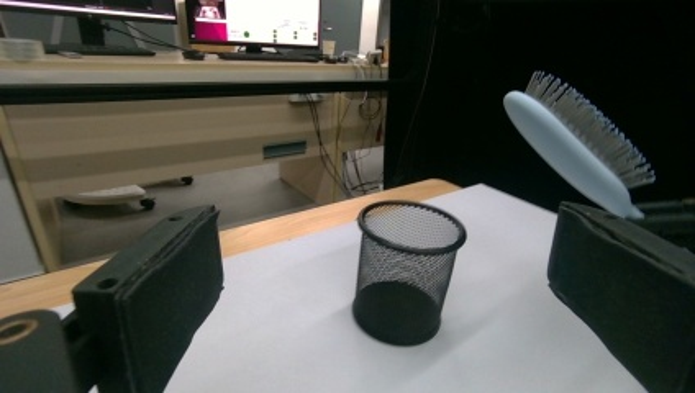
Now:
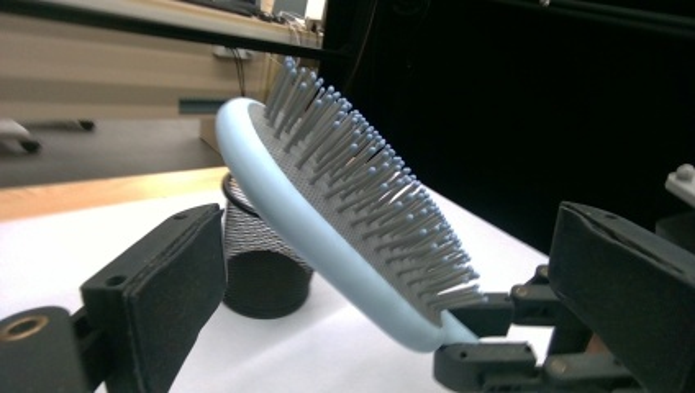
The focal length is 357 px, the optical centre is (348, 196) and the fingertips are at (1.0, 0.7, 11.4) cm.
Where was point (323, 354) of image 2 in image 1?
[471, 378]
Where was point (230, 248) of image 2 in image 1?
[362, 281]
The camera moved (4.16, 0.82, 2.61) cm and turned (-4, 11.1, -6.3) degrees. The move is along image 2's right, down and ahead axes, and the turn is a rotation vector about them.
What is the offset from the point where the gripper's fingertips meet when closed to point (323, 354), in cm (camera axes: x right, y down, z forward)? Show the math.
Match in image 1: (471, 378)
Lens distortion: small
Corrected for the turn = (471, 378) rotated by (4, -11.1, 6.3) degrees = (377, 349)
Disparity in x = 377 − 323 = 54 px
Pixels from centre = 377 − 348 = 29 px
Depth = (focal length × move right − pixels from centre × move ahead) ÷ disparity = (357 × 4.16 − 29 × 2.61) ÷ 54 = (1485.12 − 75.69) ÷ 54 = 1409.43 ÷ 54 = 26.1 cm
Right of the camera = (x − centre x) × depth ÷ focal length = (323 − 348) × 26.1 ÷ 357 = -1.8 cm
Down from the camera = (y − centre y) × depth ÷ focal length = (354 − 196) × 26.1 ÷ 357 = 11.6 cm
From the fingertips = (right, down, depth) − fingertips = (-1.8, 11.6, 26.1) − (1.0, 0.7, 11.4) = (-2.8, 10.9, 14.7) cm
Between the fingers? no
